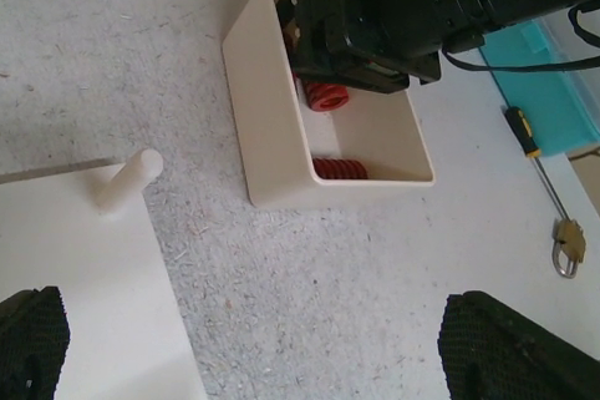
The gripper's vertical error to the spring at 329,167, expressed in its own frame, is 0.082 m down.
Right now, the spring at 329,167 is 0.241 m from the gripper tips.
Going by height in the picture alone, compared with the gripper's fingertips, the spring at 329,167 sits higher.
